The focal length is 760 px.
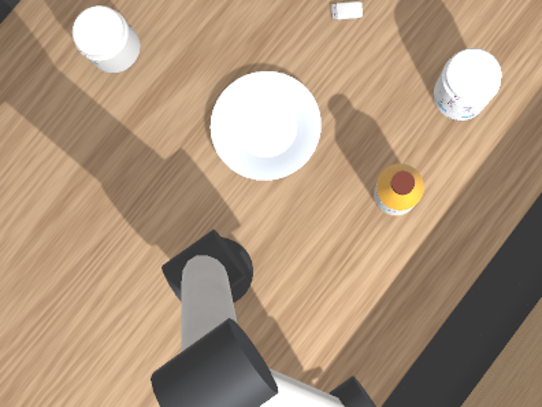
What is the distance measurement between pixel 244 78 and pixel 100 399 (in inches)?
20.38

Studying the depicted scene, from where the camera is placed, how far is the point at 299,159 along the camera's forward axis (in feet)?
3.72

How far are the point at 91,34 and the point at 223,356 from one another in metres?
0.63

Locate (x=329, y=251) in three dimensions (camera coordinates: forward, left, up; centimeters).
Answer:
(113.4, -8.6, -7.0)

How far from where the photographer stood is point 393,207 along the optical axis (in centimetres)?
102.4

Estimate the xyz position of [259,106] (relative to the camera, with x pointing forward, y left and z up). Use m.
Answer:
(1.160, 0.018, 0.149)

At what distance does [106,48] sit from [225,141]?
224mm

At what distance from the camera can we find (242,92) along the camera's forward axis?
115.6 cm

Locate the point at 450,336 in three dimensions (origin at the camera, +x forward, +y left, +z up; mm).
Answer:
(1905, -439, -322)

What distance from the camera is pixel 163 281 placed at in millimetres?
1152

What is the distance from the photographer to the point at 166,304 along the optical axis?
1148 mm

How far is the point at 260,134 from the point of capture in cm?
115.5

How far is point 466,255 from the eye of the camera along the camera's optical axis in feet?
3.66

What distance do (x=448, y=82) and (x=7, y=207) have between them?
2.266ft

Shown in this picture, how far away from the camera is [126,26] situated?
111.5 centimetres

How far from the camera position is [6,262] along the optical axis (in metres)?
1.18
